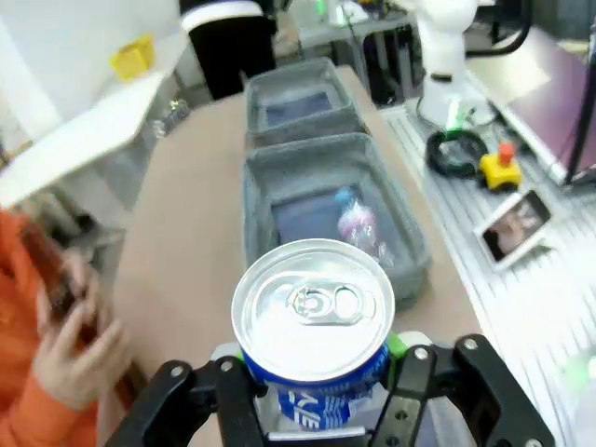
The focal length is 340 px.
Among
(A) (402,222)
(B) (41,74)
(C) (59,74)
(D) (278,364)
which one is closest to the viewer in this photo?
(D) (278,364)

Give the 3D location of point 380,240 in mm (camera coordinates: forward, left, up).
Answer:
(499, -124, -18)

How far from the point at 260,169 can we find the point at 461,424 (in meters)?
0.489

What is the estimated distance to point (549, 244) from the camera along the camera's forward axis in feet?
1.791

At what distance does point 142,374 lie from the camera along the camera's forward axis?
461mm

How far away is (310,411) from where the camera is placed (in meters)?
0.110

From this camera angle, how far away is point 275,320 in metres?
0.112

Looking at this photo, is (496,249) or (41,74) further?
(41,74)

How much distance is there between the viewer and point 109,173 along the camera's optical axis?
1.859 meters

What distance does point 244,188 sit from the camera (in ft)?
1.632

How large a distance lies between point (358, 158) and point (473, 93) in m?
0.458

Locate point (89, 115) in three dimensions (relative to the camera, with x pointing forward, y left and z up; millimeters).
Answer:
(1356, 1009, 545)

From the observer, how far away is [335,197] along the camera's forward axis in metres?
0.541

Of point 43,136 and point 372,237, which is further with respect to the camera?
point 43,136

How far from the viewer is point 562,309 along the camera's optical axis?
0.466m

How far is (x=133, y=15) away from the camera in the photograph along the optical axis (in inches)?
89.55

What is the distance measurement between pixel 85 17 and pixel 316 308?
2614 mm

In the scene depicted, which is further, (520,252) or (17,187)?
(17,187)

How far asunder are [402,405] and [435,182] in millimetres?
738

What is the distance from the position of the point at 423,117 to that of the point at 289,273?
2.888 feet

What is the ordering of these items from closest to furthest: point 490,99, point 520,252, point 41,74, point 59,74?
point 520,252 < point 490,99 < point 41,74 < point 59,74

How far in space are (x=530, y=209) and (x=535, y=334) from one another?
224 millimetres

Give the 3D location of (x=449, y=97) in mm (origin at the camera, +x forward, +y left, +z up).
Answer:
(746, -379, 329)
